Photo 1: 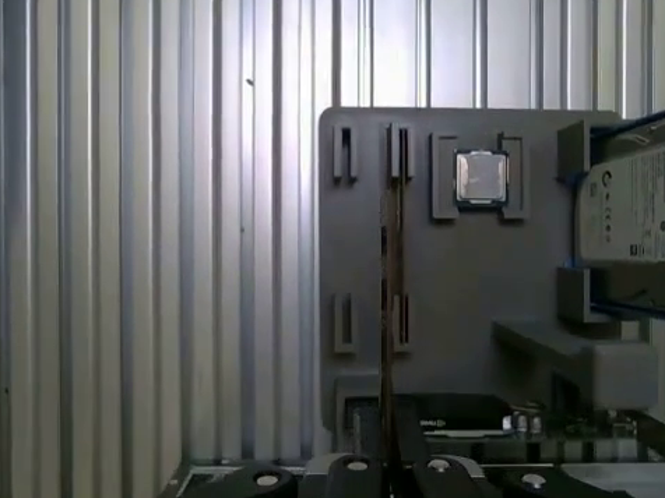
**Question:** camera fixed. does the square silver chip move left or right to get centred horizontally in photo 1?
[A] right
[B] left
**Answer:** B

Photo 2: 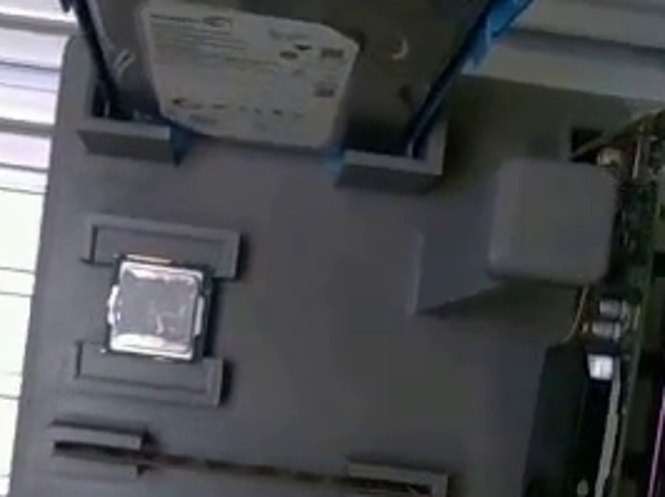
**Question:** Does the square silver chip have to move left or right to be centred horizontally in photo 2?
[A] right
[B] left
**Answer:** A

